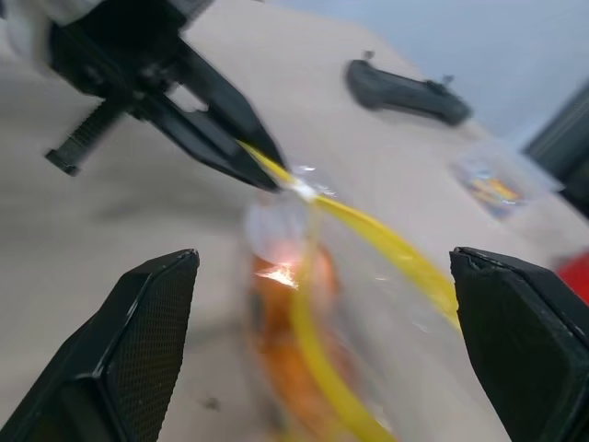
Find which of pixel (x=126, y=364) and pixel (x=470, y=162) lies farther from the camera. pixel (x=470, y=162)
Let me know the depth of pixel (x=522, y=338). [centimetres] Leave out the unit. 6.7
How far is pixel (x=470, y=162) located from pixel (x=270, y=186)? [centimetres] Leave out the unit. 40.6
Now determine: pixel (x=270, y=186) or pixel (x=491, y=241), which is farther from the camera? pixel (x=491, y=241)
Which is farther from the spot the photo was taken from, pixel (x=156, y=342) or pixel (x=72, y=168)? pixel (x=72, y=168)
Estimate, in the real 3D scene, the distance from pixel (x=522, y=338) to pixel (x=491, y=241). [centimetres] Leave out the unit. 36.5
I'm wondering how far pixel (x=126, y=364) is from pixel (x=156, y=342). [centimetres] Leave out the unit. 1.1
